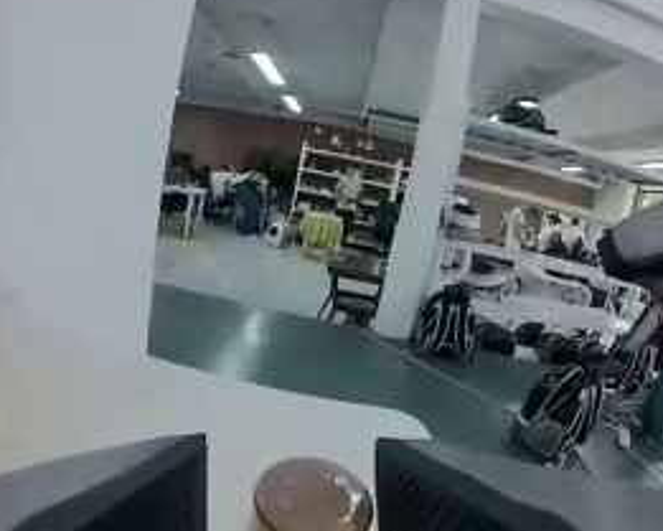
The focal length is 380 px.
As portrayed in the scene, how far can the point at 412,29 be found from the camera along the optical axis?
112.67 inches

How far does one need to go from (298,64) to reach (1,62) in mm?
4449

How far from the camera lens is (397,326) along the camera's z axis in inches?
101.90

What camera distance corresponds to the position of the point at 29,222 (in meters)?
0.341

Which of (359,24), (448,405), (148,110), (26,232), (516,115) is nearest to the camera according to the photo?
(26,232)

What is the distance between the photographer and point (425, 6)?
93.60 inches

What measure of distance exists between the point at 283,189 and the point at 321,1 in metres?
2.599

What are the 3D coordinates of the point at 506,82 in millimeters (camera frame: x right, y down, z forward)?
(1922, -1947, 3724)

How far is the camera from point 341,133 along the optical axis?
15.718 ft

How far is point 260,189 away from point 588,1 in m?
3.992

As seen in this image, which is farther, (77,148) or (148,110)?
(148,110)

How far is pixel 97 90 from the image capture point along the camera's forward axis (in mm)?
407

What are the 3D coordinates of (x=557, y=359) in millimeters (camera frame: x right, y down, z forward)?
(1679, 703, 2629)

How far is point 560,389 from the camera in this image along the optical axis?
1.534 meters

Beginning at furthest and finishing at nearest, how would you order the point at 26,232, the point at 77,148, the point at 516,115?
the point at 516,115, the point at 77,148, the point at 26,232

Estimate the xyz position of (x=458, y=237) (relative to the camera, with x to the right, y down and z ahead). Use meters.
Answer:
(0.901, -0.193, 2.659)

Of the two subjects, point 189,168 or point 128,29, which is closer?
point 128,29

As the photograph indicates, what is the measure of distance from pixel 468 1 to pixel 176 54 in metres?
2.264

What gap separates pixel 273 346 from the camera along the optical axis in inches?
89.96

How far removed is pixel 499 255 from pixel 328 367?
1528mm

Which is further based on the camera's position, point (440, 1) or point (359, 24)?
point (359, 24)

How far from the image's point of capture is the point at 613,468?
4.759 feet

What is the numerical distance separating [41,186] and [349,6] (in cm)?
322.5
